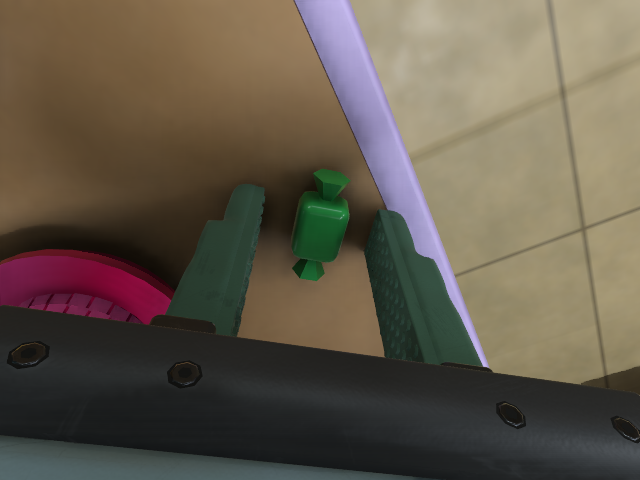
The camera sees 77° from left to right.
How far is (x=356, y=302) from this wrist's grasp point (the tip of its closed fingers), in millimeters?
44

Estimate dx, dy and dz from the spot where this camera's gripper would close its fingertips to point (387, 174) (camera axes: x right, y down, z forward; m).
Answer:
(0.027, -0.018, 0.000)

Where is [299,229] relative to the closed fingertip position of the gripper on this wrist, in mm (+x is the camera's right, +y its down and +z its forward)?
(-6, 4, -13)

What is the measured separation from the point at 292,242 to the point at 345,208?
23mm

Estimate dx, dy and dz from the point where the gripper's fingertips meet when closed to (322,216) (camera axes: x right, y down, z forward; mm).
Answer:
(2, -1, -17)

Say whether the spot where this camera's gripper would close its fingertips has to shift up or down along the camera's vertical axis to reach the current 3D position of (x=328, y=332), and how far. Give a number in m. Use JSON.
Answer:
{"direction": "down", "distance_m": 0.049}

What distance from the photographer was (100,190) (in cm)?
14.4

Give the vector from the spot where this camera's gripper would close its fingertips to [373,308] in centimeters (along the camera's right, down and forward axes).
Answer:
(2.5, 3.7, 2.4)

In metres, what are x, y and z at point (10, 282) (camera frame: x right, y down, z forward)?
(-0.112, 0.015, 0.146)

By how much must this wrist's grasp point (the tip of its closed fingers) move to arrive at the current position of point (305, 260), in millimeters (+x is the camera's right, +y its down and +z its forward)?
(-4, 15, -1)

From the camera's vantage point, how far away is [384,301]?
0.403 feet

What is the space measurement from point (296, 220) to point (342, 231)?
1.6 centimetres

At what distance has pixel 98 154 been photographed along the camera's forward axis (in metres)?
0.14

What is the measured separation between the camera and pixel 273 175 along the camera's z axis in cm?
14.3

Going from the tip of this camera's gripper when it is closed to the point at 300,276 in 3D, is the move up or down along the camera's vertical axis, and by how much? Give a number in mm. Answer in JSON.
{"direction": "down", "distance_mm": 21}

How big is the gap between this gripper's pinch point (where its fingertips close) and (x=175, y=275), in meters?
0.06

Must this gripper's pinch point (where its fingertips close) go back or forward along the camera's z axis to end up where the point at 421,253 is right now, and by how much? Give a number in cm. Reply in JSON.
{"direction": "forward", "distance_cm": 2.0}

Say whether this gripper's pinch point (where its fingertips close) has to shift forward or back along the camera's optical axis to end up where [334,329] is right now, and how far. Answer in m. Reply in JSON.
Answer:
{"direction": "forward", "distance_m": 0.030}

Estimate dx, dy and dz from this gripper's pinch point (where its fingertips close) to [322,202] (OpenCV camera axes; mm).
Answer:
(2, -5, -16)

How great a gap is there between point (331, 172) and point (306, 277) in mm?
40
